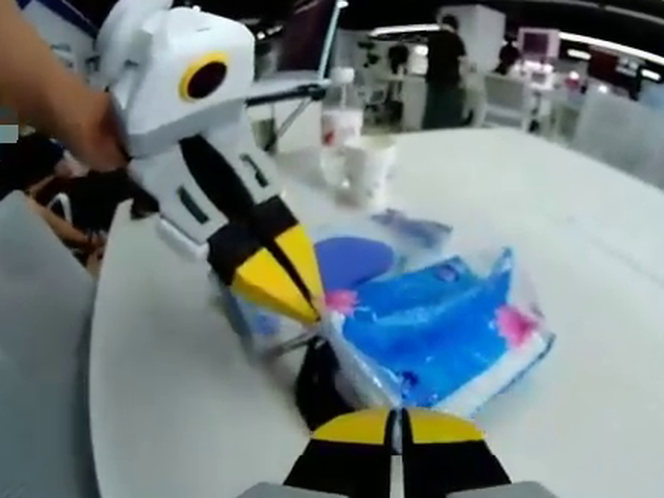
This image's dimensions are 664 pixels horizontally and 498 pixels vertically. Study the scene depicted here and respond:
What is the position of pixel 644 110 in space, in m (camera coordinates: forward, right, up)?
(0.646, 1.055, 0.529)

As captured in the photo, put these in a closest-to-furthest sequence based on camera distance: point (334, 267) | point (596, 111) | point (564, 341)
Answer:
point (564, 341) < point (334, 267) < point (596, 111)

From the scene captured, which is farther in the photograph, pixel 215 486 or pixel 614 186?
pixel 614 186

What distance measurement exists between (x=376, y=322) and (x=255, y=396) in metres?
0.104

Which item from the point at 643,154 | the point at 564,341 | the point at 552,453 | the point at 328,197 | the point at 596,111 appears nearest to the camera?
the point at 552,453

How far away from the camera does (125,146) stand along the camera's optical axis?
0.463 feet

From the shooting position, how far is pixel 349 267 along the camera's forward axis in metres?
0.292

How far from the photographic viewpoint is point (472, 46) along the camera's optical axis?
409.2 cm

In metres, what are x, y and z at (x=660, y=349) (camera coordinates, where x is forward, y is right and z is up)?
(0.166, 0.292, -0.090)

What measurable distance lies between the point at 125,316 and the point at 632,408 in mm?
444

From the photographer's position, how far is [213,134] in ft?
0.561

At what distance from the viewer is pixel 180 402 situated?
191 mm

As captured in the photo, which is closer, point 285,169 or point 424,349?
point 424,349

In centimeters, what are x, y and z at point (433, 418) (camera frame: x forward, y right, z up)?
(9.1, 3.1, -5.5)

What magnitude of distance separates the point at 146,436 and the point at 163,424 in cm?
1.7

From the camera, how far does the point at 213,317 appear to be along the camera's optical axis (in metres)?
0.263

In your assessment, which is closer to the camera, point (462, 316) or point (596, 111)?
point (462, 316)

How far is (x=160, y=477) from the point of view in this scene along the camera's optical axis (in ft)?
0.466

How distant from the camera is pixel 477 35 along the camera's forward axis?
397.2cm

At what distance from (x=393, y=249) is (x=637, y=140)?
113.4cm

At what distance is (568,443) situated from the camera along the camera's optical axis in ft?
0.434

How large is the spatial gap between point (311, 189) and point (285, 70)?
497mm

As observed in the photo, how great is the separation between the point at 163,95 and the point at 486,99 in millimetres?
2897
